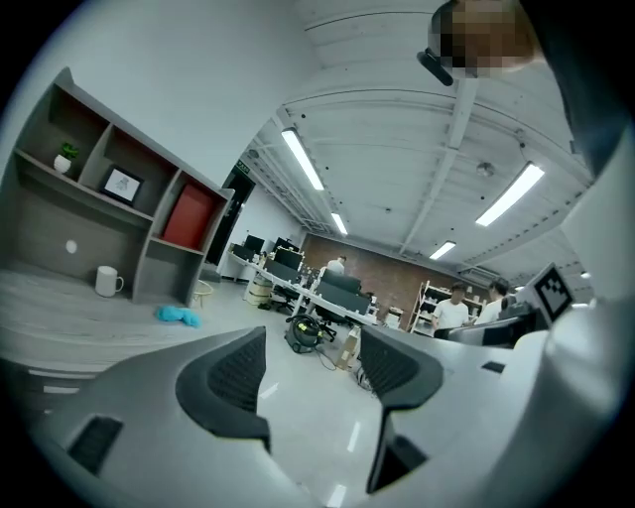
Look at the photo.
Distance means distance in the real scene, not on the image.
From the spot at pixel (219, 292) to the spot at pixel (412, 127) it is 4.08 metres.
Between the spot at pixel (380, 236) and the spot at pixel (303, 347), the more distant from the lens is the spot at pixel (380, 236).
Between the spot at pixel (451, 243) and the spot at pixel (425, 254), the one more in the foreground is the spot at pixel (451, 243).
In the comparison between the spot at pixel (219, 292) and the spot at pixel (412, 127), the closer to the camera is the spot at pixel (412, 127).
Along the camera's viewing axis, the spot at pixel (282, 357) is 1.58 metres out.
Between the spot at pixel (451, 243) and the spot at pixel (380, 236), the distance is 2.34 metres.
